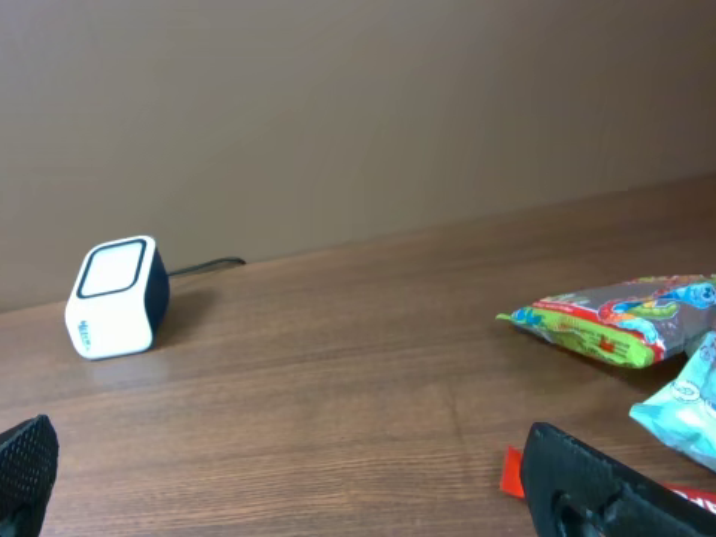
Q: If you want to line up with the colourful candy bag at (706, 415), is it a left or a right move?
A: Right, that's it.
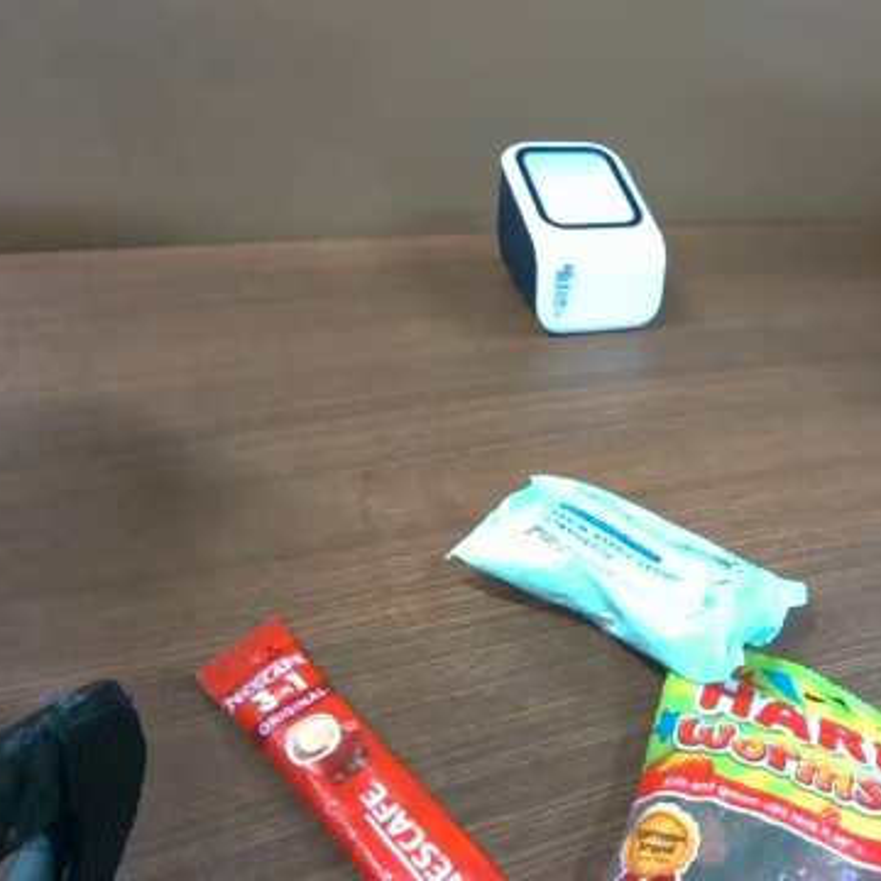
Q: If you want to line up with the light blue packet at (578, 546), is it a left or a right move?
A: Right, that's it.
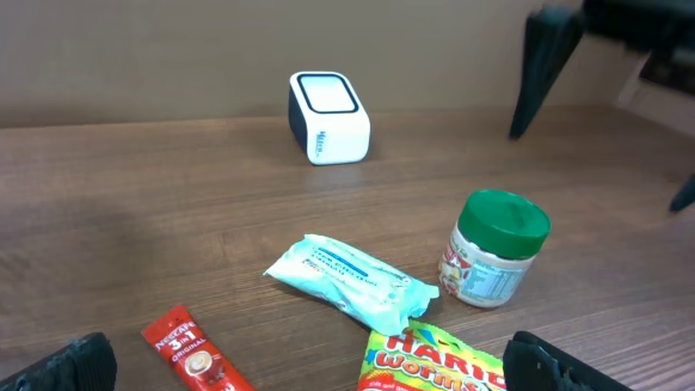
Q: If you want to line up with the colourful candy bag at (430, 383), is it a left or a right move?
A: Right, that's it.
